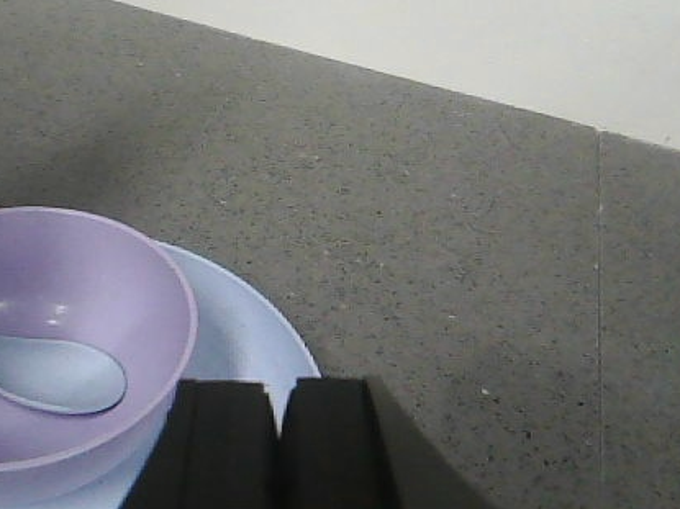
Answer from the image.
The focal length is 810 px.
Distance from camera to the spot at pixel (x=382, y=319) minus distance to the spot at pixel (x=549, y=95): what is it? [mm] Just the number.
-189
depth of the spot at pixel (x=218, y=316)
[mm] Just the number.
373
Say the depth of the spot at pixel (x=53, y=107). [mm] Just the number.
518
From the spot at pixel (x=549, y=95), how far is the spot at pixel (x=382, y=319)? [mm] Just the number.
275
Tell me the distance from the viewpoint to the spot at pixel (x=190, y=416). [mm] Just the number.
102
